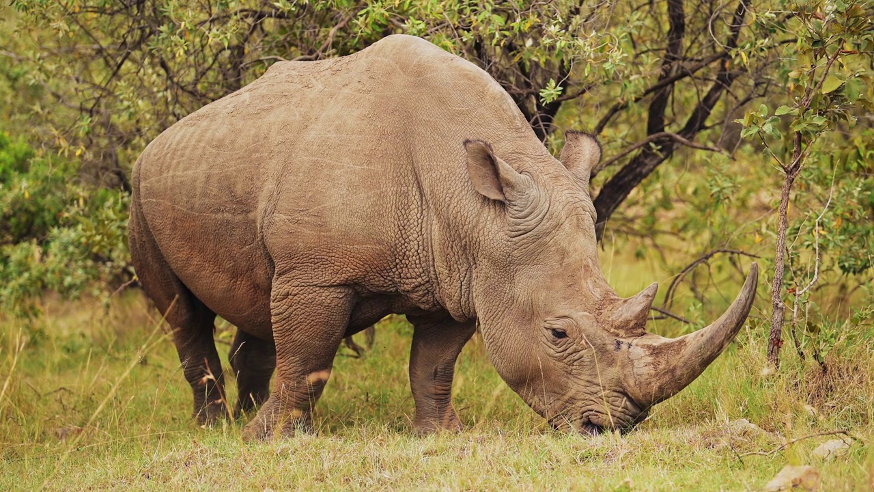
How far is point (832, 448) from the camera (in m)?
8.859
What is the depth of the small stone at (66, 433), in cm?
1293.0
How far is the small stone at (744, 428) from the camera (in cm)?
956.2
